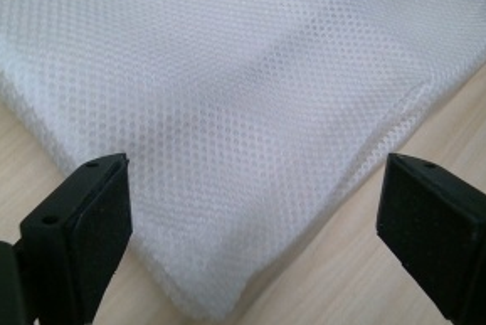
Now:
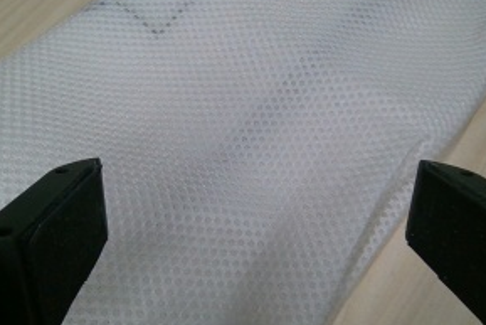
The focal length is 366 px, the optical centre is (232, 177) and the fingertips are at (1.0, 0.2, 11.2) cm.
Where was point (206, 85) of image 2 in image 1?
[243, 10]
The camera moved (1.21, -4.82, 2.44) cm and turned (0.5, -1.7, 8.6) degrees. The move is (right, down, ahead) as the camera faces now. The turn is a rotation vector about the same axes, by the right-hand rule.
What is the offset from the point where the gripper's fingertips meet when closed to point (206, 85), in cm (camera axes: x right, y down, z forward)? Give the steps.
In image 1: (243, 10)
Lens distortion: small
Without the rotation = (243, 10) rotated by (-0.5, 1.7, -8.6) degrees = (229, 13)
Shift in y = 13 − 85 = -72 px
Pixels from centre = 13 − 177 = -164 px
Depth = (focal length × move down − pixels from centre × move ahead) / shift = (366 × (-4.82) − (-164) × 2.44) / (-72) = (-1764.12 − (-400.16)) / (-72) = -1363.96 / (-72) = 18.9 cm
Right of the camera = (x − centre x) × depth / focal length = (206 − 232) × 18.9 / 366 = -1.3 cm
Down from the camera = (y − centre y) × depth / focal length = (85 − 177) × 18.9 / 366 = -4.8 cm
Offset = (right, down, depth) − fingertips = (-1.3, -4.8, 18.9) − (1.0, 0.2, 11.2) = (-2.3, -5.0, 7.7) cm
Between the fingers? no
